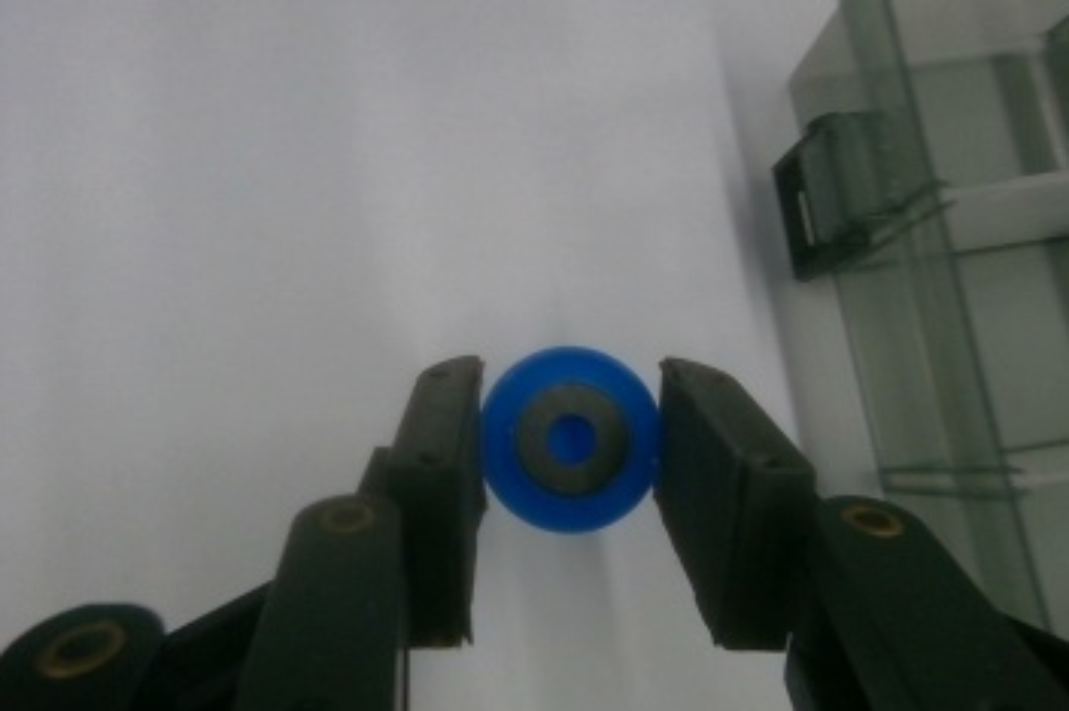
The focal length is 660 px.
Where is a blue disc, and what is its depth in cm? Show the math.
Pixel: (614, 439)
Opposite edges: (570, 347), (570, 530)
Span in the image = 530 - 347 = 183 px
True span ≈ 2.5 cm
Distance = focal length × true span / span in the image = 660 × 2.5 / 183 = 9.0 cm
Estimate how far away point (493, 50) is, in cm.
15.7
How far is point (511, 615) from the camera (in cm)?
13.8
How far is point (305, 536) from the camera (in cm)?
6.5
